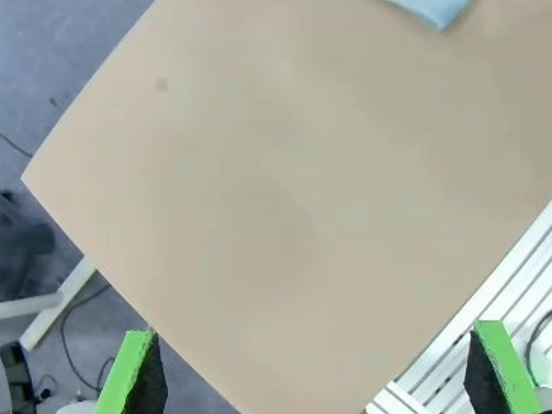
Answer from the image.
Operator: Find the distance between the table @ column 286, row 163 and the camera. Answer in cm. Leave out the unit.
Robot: 70.6
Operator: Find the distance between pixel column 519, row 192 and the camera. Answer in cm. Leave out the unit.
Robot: 63.6
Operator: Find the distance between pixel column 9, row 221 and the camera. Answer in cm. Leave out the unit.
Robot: 181.5
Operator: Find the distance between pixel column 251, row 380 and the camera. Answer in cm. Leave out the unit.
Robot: 70.4
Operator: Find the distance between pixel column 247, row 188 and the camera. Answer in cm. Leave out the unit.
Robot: 71.7
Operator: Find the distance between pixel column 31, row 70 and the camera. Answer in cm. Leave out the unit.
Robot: 186.7
